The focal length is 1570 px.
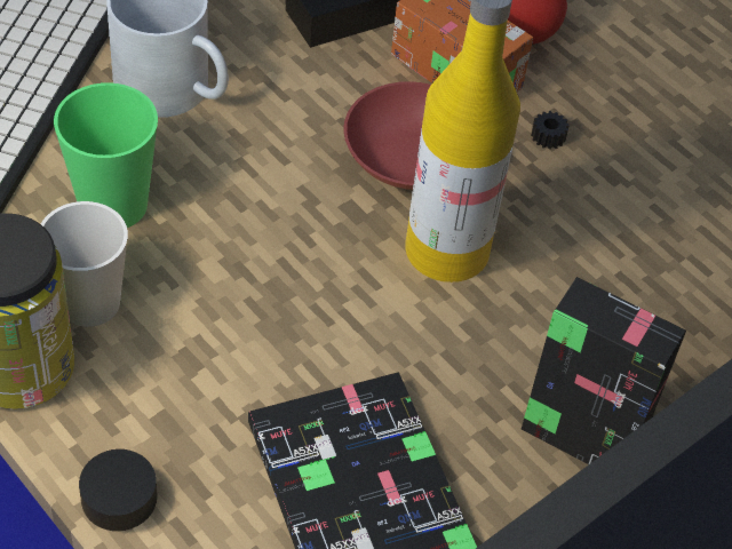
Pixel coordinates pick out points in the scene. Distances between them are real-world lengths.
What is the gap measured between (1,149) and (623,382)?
60.5 centimetres

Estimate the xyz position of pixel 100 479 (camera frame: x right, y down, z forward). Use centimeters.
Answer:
(-20.4, 15.8, 120.7)

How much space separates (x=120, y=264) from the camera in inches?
50.27

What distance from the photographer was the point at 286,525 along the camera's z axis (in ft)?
4.010

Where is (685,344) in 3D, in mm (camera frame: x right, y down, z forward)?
(276, 61, 1357)

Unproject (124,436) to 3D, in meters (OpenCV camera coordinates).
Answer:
(-0.194, 0.130, 1.261)

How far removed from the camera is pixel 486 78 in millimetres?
1211

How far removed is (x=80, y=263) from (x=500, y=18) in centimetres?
42.1

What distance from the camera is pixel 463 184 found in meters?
1.279

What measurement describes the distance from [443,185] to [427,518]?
27.1cm

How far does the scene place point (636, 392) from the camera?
1178 millimetres

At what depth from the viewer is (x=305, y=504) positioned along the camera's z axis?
1.218 metres

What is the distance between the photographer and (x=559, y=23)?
1543 millimetres

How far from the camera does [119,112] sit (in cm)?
136.7

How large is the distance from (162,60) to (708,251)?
20.57 inches

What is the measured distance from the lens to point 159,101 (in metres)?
1.460
